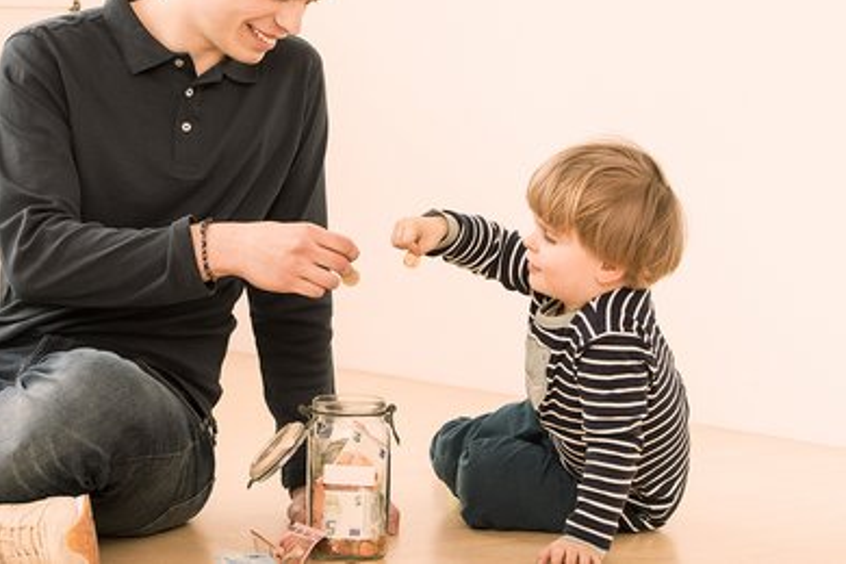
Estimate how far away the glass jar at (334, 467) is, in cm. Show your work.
Endpoints: (323, 395), (324, 559)
True size: about 17.5 cm
Size in pixels = sqrt((324 - 323)^2 + (559 - 395)^2) = 164 px
Focal length: about 2110 px
Depth = focal length * true size / size in pixels = 2110 * 17.5 / 164 = 225.2 cm
